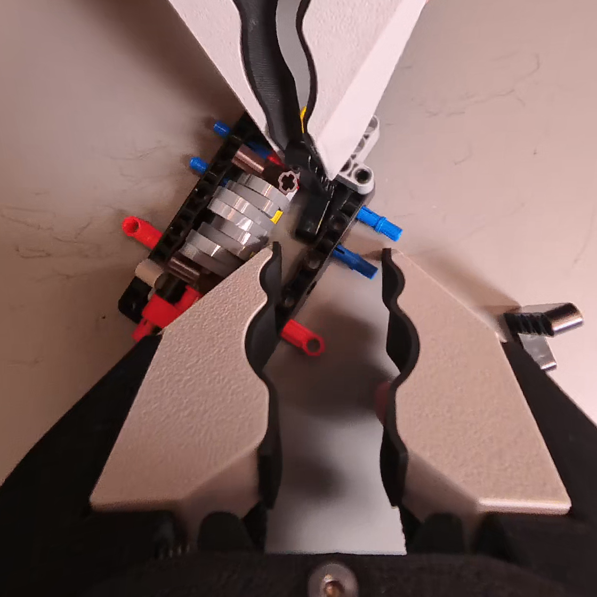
**Quick one: depth of the spot at pixel (46,360)?**
around 0.176m

**What depth would a depth sensor at the camera report for the spot at pixel (309,203)?**
around 0.153m

**Are the camera and the spot at pixel (218,189) separated by more than 0.072m? (yes/no)**
yes

**Check: the spot at pixel (457,160) nearer than 0.08m to camera? (yes/no)**
no

**Depth of the spot at pixel (372,463) from the viewer?**
around 0.152m

**Any idea how far the spot at pixel (13,175) is from the spot at pixel (223,106)?**
around 0.090m

**Distance between the spot at pixel (309,203) and the spot at pixel (218,189) please**
around 0.032m

**What distance separates the spot at pixel (223,106) from the camera?**
around 0.169m

